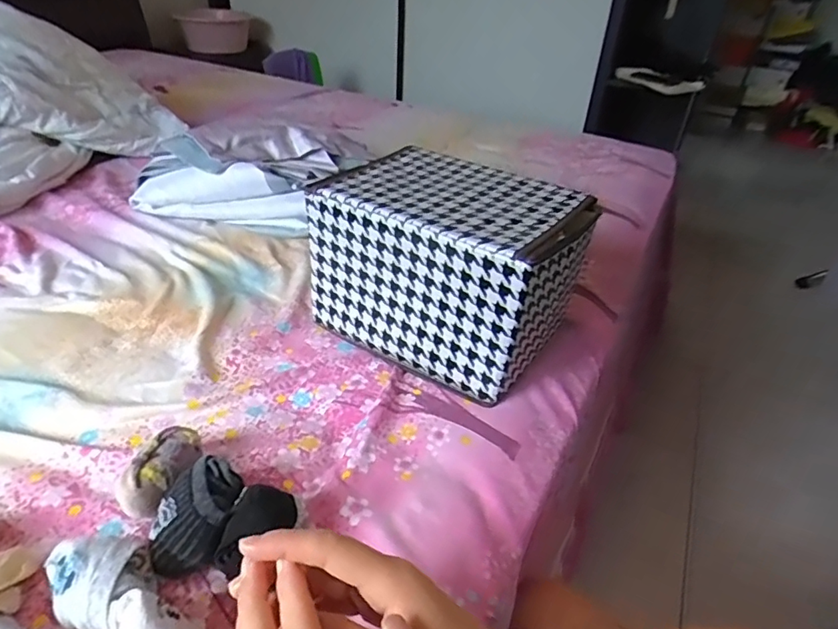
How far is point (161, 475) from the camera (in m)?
0.40
